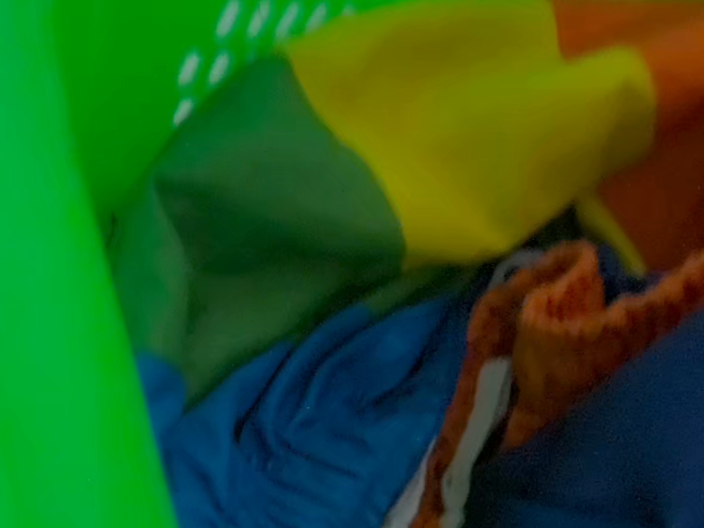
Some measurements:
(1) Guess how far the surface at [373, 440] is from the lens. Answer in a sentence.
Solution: From the look of it, the surface at [373, 440] is 13.5 cm from the camera.
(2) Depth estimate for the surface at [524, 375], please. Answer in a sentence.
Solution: The range from the camera to the surface at [524, 375] is 14.9 cm.
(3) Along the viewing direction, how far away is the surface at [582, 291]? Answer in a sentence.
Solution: The camera sees the surface at [582, 291] at a depth of 15.2 cm.
